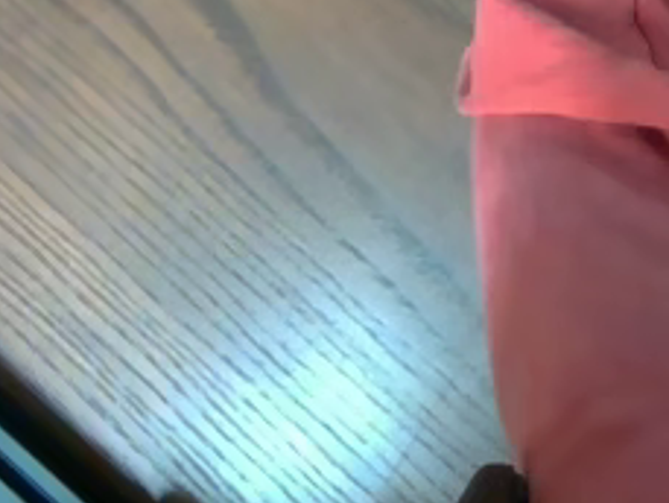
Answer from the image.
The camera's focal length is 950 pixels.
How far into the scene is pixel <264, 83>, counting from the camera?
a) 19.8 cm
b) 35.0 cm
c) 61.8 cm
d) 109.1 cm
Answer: b
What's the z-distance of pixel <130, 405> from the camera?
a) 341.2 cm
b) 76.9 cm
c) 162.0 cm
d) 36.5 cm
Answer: d
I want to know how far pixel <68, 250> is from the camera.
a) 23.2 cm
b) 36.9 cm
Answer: b
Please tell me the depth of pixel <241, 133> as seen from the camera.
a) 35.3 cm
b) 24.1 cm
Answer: a
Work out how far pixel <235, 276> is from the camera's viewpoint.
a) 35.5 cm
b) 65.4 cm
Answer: a
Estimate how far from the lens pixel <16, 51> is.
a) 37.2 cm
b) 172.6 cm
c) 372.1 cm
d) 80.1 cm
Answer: a
